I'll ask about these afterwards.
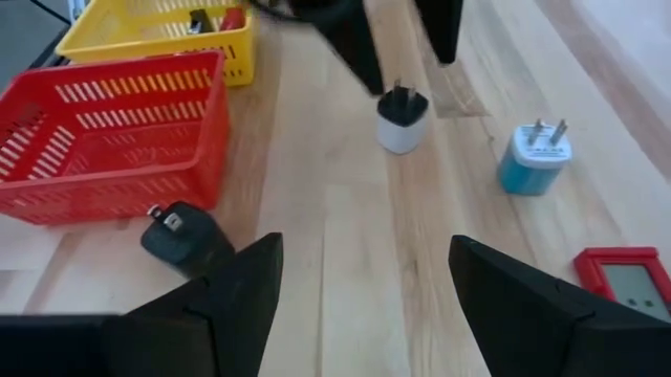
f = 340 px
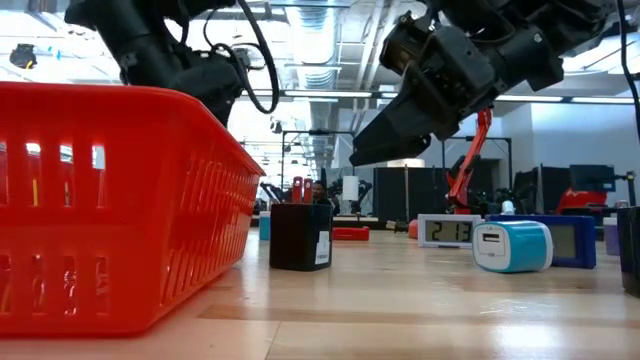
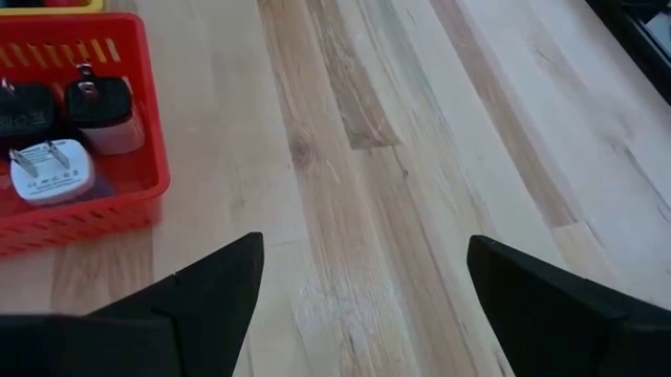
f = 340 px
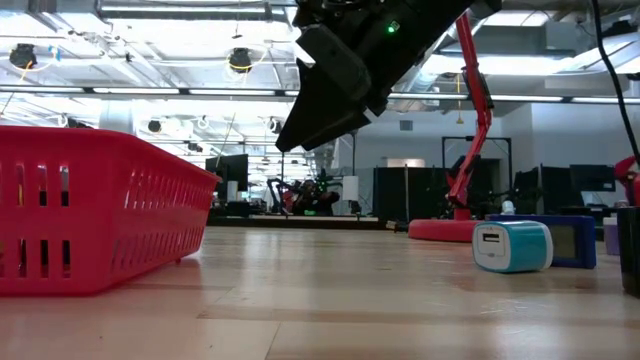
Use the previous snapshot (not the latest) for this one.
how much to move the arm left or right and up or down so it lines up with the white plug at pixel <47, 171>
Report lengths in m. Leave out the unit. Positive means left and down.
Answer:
(0.145, -0.009)
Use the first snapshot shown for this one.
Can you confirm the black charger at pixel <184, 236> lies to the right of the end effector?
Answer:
No
